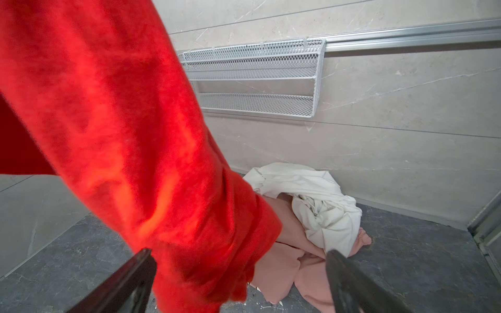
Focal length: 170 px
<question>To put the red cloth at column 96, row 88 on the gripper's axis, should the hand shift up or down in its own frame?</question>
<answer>Up</answer>
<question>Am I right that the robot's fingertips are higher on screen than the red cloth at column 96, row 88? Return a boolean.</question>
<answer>False</answer>
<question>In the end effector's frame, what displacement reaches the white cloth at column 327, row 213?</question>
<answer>221 millimeters to the right, then 227 millimeters down, then 264 millimeters forward</answer>
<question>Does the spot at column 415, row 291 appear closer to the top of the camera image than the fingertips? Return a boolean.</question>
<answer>False</answer>
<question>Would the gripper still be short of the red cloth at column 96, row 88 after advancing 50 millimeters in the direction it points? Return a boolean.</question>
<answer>False</answer>
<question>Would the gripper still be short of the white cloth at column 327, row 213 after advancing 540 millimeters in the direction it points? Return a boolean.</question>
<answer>False</answer>
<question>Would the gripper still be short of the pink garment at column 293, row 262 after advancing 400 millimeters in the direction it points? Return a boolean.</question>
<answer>False</answer>
